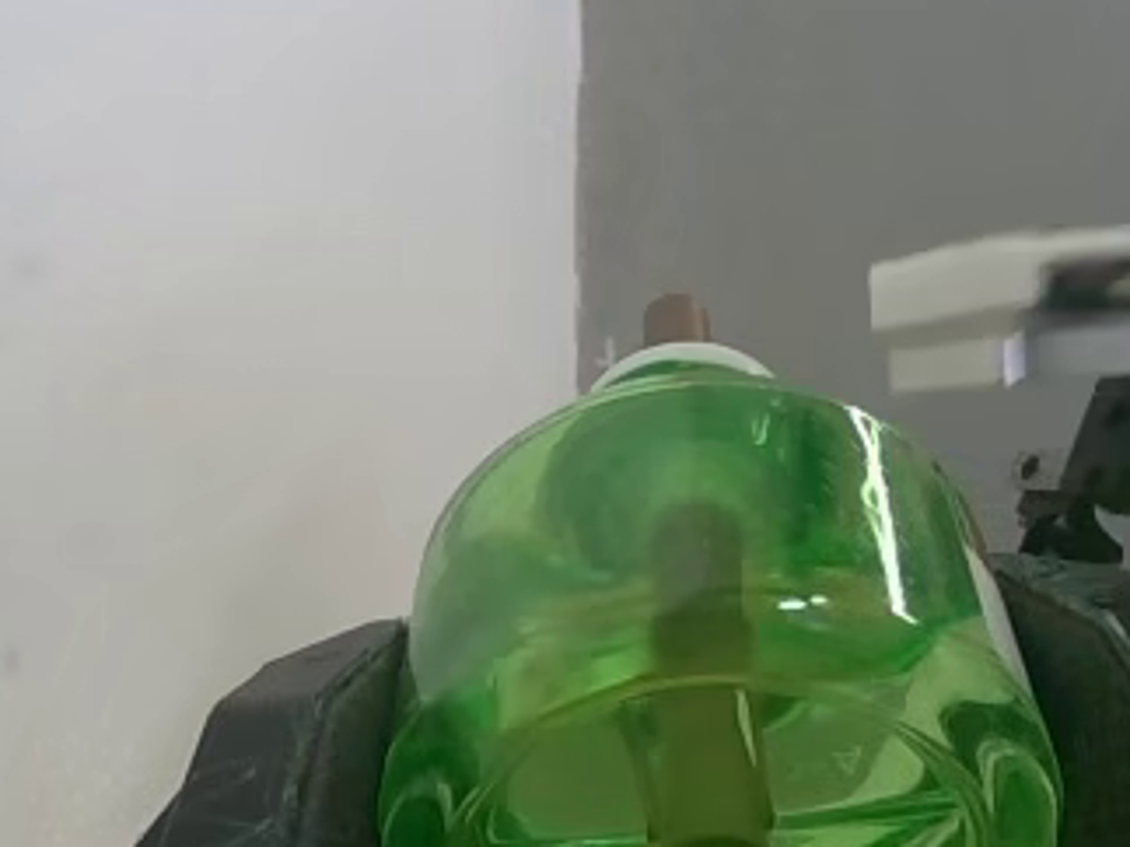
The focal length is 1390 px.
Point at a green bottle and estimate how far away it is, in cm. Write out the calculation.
Pixel: (718, 785)
Edges: (383, 812), (1000, 606)
Size in the image = sqrt((1000 - 383)**2 + (812 - 606)**2) = 650 px
Actual size ~ 4.1 cm
Depth = focal length * actual size / size in the image = 1390 * 4.1 / 650 = 8.8 cm
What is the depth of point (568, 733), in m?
0.082
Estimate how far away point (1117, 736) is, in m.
0.078
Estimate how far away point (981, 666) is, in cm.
8.2
